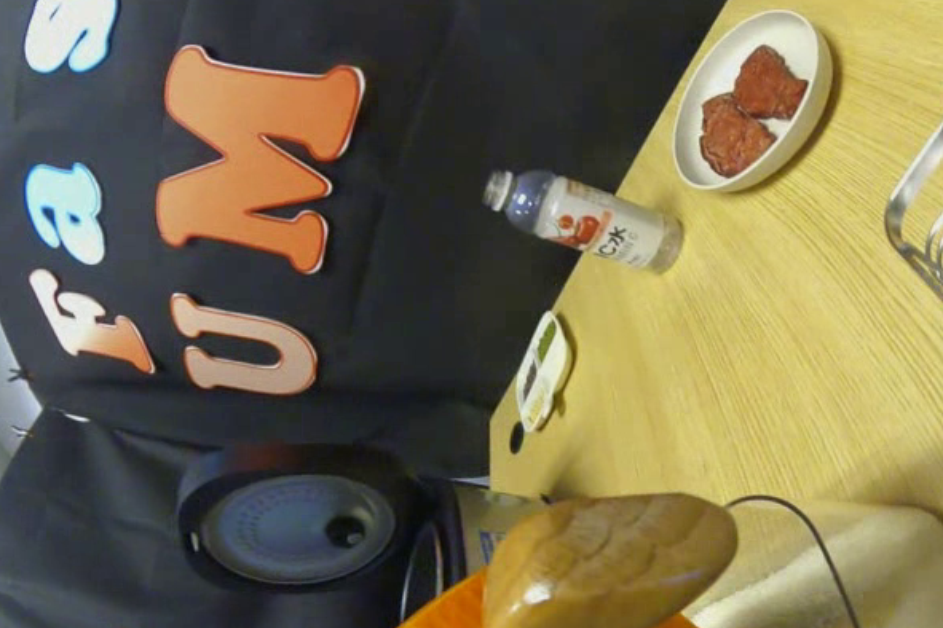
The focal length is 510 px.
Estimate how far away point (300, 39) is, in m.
0.50
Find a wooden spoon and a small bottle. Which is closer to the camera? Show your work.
Wooden spoon: pixel (608, 580), depth ~ 7.6 cm
Small bottle: pixel (587, 220), depth ~ 43.6 cm
Depths: 7.6 < 43.6
Closer to the camera: wooden spoon
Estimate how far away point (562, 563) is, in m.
0.08
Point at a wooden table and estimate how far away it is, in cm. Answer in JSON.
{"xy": [835, 341], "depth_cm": 26.3}
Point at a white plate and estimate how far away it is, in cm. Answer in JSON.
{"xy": [728, 66], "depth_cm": 41.3}
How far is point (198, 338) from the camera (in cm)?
82.1
